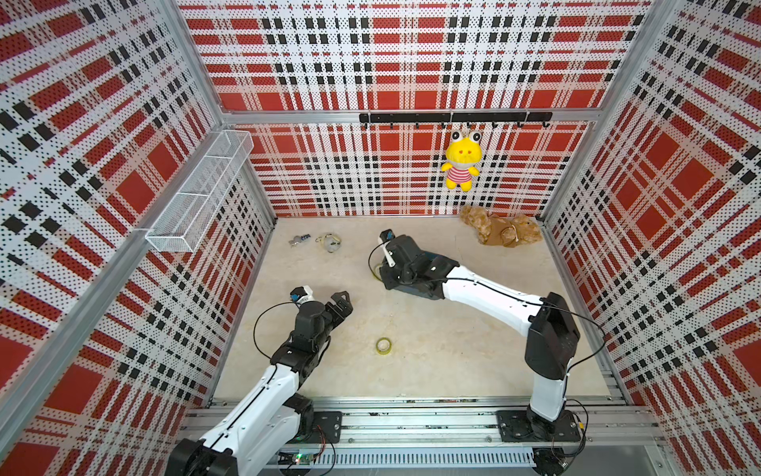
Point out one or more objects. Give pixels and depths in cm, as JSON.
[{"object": "yellow tape roll", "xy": [383, 346], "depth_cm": 89.0}, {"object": "small metal blue keychain", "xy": [297, 240], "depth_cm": 114.5}, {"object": "brown plush bear toy", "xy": [490, 230], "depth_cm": 107.9}]
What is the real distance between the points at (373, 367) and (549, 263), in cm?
75.1
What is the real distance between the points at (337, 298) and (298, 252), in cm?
45.0
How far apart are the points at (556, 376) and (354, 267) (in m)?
0.745
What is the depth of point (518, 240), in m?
1.068
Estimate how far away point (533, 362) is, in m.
0.508
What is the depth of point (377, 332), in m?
0.915
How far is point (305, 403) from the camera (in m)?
0.665
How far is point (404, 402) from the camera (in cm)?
81.9
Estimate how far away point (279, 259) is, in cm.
110.4
